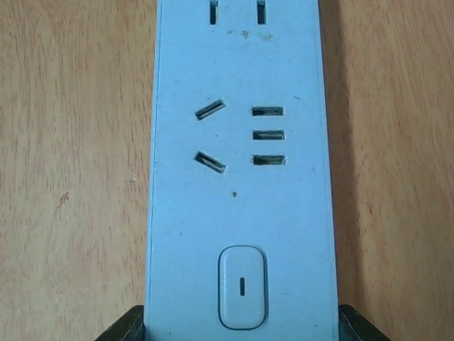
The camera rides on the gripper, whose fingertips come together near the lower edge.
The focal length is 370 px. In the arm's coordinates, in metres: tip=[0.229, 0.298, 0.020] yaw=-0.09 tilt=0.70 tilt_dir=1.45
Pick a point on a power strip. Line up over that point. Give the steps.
Power strip: at (242, 307)
Going straight down, the gripper lands at: (241, 324)
Offset right in the picture ≈ 0.000 m
Offset up in the picture ≈ 0.006 m
Picture right, in the arm's axes = (cos(yaw), sin(yaw)) = (cos(-0.09), sin(-0.09)) = (0.996, -0.090)
Picture up, in the arm's axes = (-sin(yaw), cos(yaw)) = (0.090, 0.996)
Move = offset right × picture right + offset up × picture up = 0.000 × (0.996, -0.090) + 0.006 × (0.090, 0.996) = (0.001, 0.006) m
Target = tip + move = (0.229, 0.298) + (0.001, 0.006) = (0.230, 0.304) m
Length of the move = √(0.001² + 0.006²) = 0.006 m
Lined up before the move (within 0.02 m)? 0.006 < 0.02, so yes
